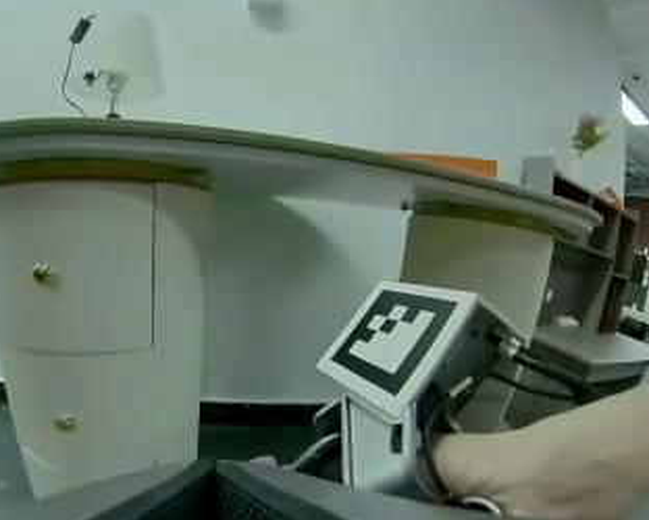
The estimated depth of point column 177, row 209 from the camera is 15.4 inches.
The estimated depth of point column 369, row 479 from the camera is 4.4 inches.
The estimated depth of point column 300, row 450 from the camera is 34.1 inches.
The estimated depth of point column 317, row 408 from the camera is 39.5 inches.
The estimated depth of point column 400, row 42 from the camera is 38.0 inches.
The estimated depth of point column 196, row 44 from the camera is 29.7 inches.
